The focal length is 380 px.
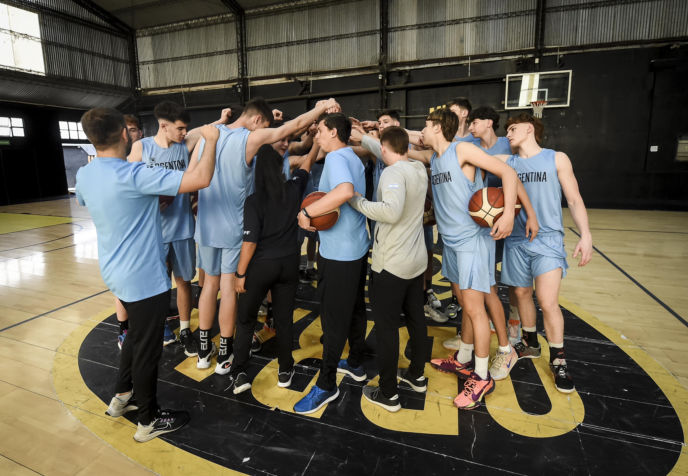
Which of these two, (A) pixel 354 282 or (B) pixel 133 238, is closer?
(B) pixel 133 238

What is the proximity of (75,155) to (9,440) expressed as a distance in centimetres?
2037

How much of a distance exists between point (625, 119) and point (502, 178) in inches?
444

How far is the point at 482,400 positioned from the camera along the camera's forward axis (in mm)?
2607

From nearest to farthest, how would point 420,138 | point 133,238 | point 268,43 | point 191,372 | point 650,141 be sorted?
point 133,238 → point 191,372 → point 420,138 → point 650,141 → point 268,43

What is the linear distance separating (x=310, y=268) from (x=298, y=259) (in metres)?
2.71

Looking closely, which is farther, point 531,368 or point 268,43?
point 268,43

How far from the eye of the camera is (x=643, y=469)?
6.55ft

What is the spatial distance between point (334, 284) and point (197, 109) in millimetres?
15464

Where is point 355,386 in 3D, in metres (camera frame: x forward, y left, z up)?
(2.79, -0.08, -1.08)

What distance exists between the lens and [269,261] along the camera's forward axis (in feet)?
8.27

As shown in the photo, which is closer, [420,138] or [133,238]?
[133,238]

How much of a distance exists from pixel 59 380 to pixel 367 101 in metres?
12.0

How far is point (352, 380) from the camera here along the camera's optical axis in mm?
2873

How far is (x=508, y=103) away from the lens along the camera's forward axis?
11.4 m

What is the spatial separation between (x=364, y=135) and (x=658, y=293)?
4.09m

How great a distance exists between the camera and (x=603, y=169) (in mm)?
11195

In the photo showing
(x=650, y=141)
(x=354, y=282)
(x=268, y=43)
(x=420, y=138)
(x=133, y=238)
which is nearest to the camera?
(x=133, y=238)

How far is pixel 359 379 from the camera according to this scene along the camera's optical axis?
2.86 meters

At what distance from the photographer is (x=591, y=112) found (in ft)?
36.2

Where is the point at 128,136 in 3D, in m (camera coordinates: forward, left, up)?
(2.18, 1.23, 0.58)

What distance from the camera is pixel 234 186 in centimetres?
287

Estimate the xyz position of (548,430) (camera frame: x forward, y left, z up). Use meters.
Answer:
(2.30, -1.23, -1.16)
